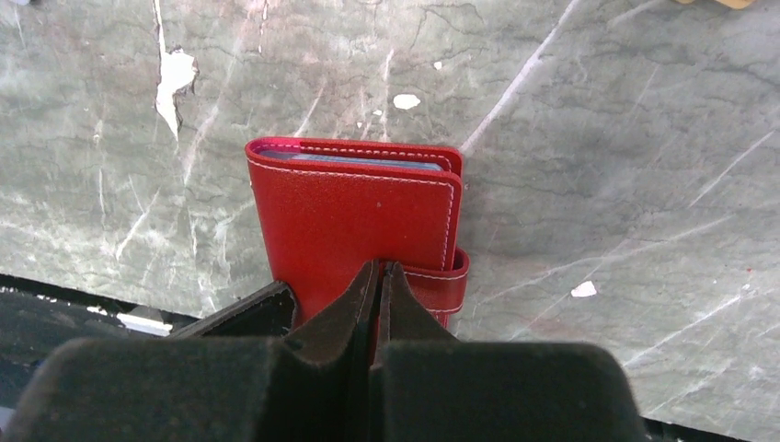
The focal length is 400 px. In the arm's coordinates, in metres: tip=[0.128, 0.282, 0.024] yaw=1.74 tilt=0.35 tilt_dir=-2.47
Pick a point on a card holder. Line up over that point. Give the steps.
Card holder: pixel (349, 212)
Spot straight below the gripper: (391, 241)
Error right in the picture ≈ -0.011 m
Error up in the picture ≈ 0.023 m
Picture right, in the arm's axes = (cos(yaw), sin(yaw)) = (cos(1.74), sin(1.74)) = (-0.168, 0.986)
Picture up, in the arm's axes = (-sin(yaw), cos(yaw)) = (-0.986, -0.168)
Move = error right × picture right + error up × picture up = -0.011 × (-0.168, 0.986) + 0.023 × (-0.986, -0.168) = (-0.021, -0.015) m
Goal = tip + move = (0.128, 0.282) + (-0.021, -0.015) = (0.107, 0.267) m
Distance to move = √((-0.021)² + (-0.015)²) = 0.026 m
Lined up already (within 0.02 m)? 0.026 ≥ 0.02, so no
